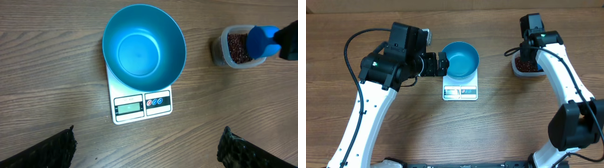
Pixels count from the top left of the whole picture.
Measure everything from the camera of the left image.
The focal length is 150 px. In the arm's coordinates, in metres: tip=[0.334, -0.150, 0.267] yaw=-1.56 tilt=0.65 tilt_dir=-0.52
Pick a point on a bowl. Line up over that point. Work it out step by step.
Bowl: pixel (139, 51)
Spot straight below the gripper: (106, 109)
Offset right in the picture ≈ 0.065 m
Offset up in the picture ≈ 0.131 m
Picture right, in the arm's axes = (cos(yaw), sin(yaw)) = (cos(-1.56), sin(-1.56)) = (0.011, -1.000)
Picture up, in the arm's axes = (-sin(yaw), cos(yaw)) = (1.000, 0.011)
Move = offset right × picture right + offset up × picture up = 0.065 × (0.011, -1.000) + 0.131 × (1.000, 0.011) = (0.132, -0.064) m
Goal = tip + move = (0.334, -0.150) + (0.132, -0.064) = (0.466, -0.214) m
Distance to move = √(0.132² + (-0.064)²) = 0.147 m
Already lined up (within 0.02 m)? 0.147 ≥ 0.02, so no
